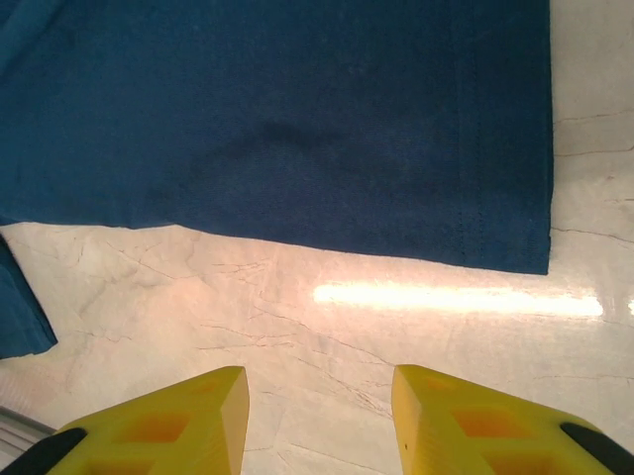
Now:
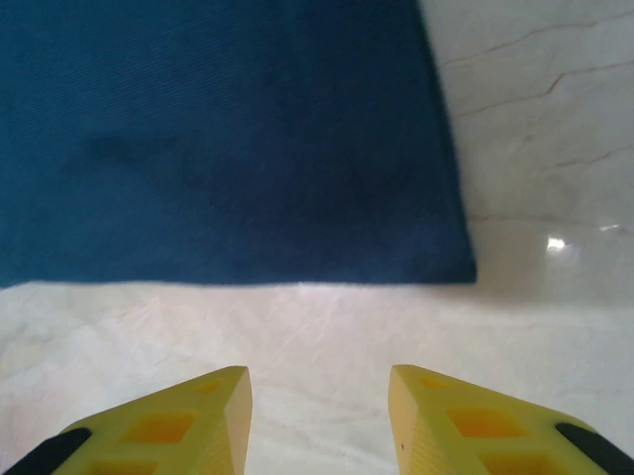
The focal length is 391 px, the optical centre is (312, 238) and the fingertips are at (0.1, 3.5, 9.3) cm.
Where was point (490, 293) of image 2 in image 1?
[557, 286]
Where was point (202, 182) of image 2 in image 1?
[357, 170]
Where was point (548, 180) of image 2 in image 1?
[619, 209]
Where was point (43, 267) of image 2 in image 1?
[189, 216]
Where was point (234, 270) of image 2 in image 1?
[356, 240]
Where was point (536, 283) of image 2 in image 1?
[595, 284]
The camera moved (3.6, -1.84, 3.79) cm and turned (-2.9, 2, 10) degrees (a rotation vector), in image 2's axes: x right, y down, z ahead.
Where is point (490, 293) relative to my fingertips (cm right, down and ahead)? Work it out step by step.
Same point in image 1: (557, 286)
Lens distortion: small
Without the rotation = (557, 286) rotated by (2.9, -2, -10) degrees = (541, 224)
Disparity in y = 224 − 293 = -69 px
Pixels from centre = 224 − 238 = -14 px
Depth = (focal length × move down − pixels from centre × move ahead) ÷ disparity = (391 × (-1.84) − (-14) × 3.79) ÷ (-69) = (-719.44 − (-53.06)) ÷ (-69) = -666.38 ÷ (-69) = 9.7 cm
Right of the camera = (x − centre x) × depth ÷ focal length = (490 − 312) × 9.7 ÷ 391 = 4.4 cm
Down from the camera = (y − centre y) × depth ÷ focal length = (293 − 238) × 9.7 ÷ 391 = 1.4 cm
Offset = (right, down, depth) − fingertips = (4.4, 1.4, 9.7) − (0.1, 3.5, 9.3) = (4.3, -2.1, 0.4) cm
Between the fingers? maybe
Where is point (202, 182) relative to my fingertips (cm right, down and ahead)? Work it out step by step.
Same point in image 1: (357, 170)
Lens distortion: small
Without the rotation = (357, 170) rotated by (2.9, -2, -10) degrees = (329, 144)
Disparity in x = 329 − 202 = 127 px
Pixels from centre = 329 − 312 = 17 px
Depth = (focal length × move right − pixels from centre × move ahead) ÷ disparity = (391 × 3.6 − 17 × 3.79) ÷ 127 = (1407.6 − 64.43) ÷ 127 = 1343.17 ÷ 127 = 10.6 cm
Right of the camera = (x − centre x) × depth ÷ focal length = (202 − 312) × 10.6 ÷ 391 = -3.0 cm
Down from the camera = (y − centre y) × depth ÷ focal length = (182 − 238) × 10.6 ÷ 391 = -1.5 cm
Offset = (right, down, depth) − fingertips = (-3.0, -1.5, 10.6) − (0.1, 3.5, 9.3) = (-3.1, -5.0, 1.3) cm
Between the fingers? no
